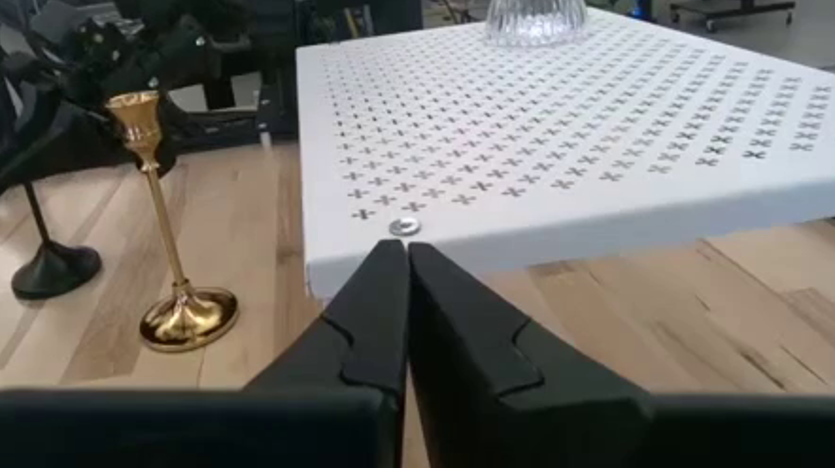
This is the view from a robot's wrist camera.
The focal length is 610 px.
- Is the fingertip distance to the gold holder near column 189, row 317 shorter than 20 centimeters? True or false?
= False.
